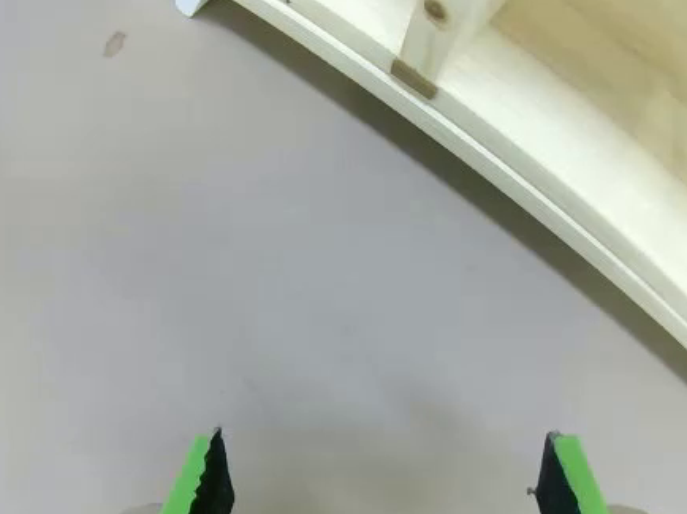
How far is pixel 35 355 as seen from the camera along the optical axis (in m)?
0.240

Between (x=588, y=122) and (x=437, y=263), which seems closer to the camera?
(x=588, y=122)

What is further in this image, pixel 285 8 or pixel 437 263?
pixel 437 263

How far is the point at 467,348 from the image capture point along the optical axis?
258 mm

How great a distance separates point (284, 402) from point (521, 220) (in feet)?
0.469

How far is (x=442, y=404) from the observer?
25.2cm

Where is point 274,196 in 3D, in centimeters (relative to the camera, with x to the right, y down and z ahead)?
(-3.2, -2.8, 26.5)

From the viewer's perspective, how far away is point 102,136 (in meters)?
0.264

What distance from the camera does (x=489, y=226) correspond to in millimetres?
270

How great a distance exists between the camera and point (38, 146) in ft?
0.855

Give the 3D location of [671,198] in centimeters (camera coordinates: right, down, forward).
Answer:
(13.4, -2.6, 20.7)

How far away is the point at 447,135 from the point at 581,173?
0.058 meters

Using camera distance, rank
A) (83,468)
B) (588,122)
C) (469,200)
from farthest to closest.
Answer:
(469,200)
(83,468)
(588,122)

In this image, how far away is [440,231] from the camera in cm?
26.8

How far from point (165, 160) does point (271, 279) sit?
0.256 ft

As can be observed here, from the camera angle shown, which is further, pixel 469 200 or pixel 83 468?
pixel 469 200

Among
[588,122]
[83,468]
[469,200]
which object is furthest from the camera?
[469,200]

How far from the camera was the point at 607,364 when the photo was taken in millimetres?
261

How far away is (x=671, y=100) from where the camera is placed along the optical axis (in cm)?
21.7

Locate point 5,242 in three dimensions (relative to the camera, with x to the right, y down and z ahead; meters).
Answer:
(-0.167, -0.009, 0.250)

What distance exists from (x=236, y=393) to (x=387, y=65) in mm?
153

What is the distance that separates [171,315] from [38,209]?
0.290ft

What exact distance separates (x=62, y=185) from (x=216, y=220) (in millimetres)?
82
